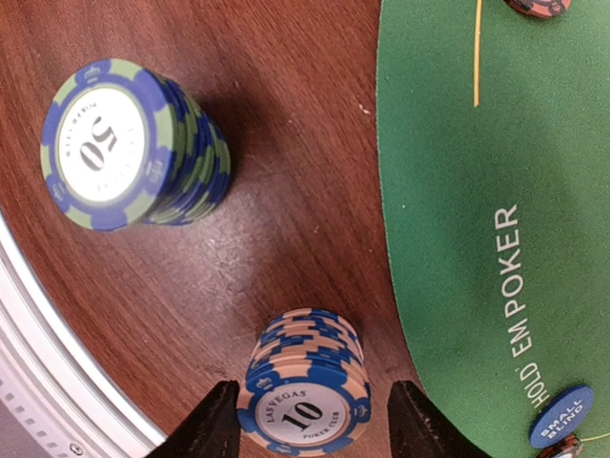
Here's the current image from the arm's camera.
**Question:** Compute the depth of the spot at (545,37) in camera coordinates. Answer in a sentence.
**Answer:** Its depth is about 8.9 centimeters.

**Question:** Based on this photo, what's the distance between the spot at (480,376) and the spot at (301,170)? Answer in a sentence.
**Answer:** I get 11.7 centimeters.

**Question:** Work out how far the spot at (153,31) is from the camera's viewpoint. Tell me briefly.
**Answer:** Maybe 9.4 centimeters.

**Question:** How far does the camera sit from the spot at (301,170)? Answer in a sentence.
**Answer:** That's 10.5 centimeters.

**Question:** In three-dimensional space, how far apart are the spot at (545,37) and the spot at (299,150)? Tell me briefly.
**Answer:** roughly 11.0 centimeters

